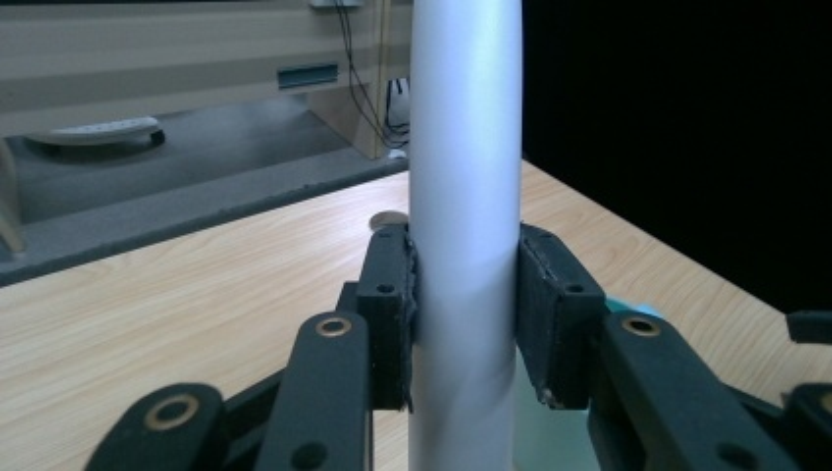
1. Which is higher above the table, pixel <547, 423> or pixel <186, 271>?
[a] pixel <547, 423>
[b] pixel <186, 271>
[a]
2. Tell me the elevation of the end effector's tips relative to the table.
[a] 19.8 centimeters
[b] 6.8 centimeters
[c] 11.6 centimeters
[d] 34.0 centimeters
[a]
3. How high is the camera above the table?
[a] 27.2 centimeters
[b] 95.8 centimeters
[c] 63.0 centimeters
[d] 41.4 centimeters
[a]
